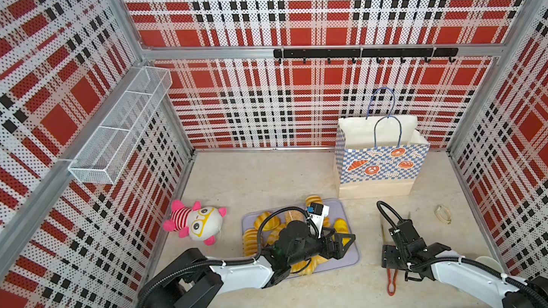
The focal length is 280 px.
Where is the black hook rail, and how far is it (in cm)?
(328, 53), 89.1 cm
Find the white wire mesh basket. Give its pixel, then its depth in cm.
(102, 159), 69.2 cm
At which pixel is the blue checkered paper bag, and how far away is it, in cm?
(379, 152), 88.8 cm
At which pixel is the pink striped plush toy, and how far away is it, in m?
(198, 222), 0.917 m
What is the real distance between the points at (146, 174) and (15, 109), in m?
0.447
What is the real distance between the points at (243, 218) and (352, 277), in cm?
42.9
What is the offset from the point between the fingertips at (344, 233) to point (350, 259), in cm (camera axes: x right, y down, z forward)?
3.2, 10.2, 8.6
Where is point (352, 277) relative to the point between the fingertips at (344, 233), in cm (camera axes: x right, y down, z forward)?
3.2, 15.0, 5.5
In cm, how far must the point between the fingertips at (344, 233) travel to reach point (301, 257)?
16.6
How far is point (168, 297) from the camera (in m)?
0.454
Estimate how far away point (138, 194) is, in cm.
92.1
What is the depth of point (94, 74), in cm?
73.7
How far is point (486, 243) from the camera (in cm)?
99.5
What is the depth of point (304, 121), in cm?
118.5
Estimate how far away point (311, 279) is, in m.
0.869
